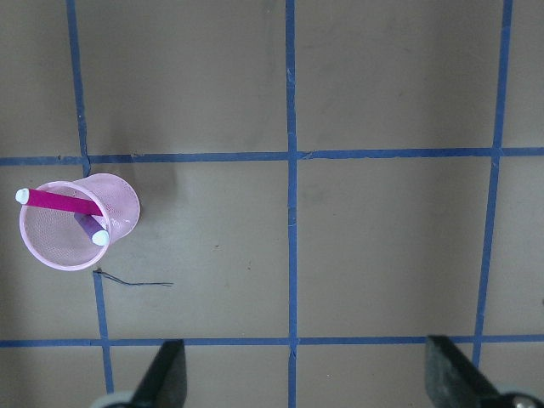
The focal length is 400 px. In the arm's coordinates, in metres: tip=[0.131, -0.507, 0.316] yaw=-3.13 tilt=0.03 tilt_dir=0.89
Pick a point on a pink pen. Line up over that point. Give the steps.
Pink pen: pixel (31, 197)
Going straight down, the gripper lands at: (289, 216)
Offset right in the picture: about -0.236 m
Offset up in the picture: about 0.043 m
Picture right, in the arm's axes = (cos(yaw), sin(yaw)) = (cos(-3.13), sin(-3.13)) = (-1.000, -0.012)
Picture up, in the arm's axes = (-sin(yaw), cos(yaw)) = (0.012, -1.000)
Move = offset right * picture right + offset up * picture up = -0.236 * (-1.000, -0.012) + 0.043 * (0.012, -1.000) = (0.237, -0.040) m
New position = tip + move = (0.131, -0.507) + (0.237, -0.040) = (0.368, -0.547) m
Distance to move = sqrt(0.237^2 + (-0.040)^2) = 0.240 m
Lined up before the move (within 0.02 m)? 0.240 >= 0.02, so no
